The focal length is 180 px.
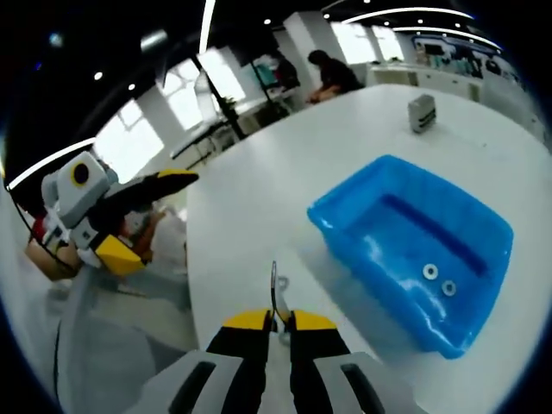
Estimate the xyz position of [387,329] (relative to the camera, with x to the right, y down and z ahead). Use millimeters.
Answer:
(88, 89, 108)

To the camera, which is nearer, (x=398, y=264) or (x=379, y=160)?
(x=398, y=264)

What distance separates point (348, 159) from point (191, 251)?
1.025 ft

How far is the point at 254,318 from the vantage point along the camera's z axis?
0.088 meters

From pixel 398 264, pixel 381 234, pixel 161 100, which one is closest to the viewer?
pixel 398 264

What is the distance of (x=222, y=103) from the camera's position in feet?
2.308

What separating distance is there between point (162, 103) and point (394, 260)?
13.890ft

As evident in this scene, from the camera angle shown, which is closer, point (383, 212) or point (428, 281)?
point (428, 281)

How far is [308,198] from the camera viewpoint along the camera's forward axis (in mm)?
257

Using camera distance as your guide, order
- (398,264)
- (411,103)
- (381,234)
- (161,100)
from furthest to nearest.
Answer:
(161,100)
(411,103)
(381,234)
(398,264)

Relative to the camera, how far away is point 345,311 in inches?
5.33

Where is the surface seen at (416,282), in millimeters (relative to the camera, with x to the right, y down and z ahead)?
(121, 55, 120)

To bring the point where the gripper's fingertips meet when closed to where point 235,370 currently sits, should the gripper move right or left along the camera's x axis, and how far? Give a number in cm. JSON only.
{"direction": "left", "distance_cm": 1.9}

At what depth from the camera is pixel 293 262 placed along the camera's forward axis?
0.634 ft

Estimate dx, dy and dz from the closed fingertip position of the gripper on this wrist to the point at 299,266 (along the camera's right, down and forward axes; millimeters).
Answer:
(18, -13, 62)

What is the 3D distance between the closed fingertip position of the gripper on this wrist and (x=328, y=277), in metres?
0.060

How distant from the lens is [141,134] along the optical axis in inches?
106.47

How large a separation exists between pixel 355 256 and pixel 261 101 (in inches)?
85.85

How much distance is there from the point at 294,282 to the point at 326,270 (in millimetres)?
34

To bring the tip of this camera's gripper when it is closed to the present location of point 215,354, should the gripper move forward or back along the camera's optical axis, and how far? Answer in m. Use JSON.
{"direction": "back", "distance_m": 0.074}

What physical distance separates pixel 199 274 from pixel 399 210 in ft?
0.898

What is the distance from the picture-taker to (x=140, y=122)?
2.544m

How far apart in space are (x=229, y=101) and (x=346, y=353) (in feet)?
9.934

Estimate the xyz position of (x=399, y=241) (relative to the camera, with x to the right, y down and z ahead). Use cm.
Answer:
(12.2, 2.1, 15.3)

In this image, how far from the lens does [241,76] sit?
2942 millimetres

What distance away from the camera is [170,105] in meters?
2.682

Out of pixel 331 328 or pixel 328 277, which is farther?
pixel 328 277
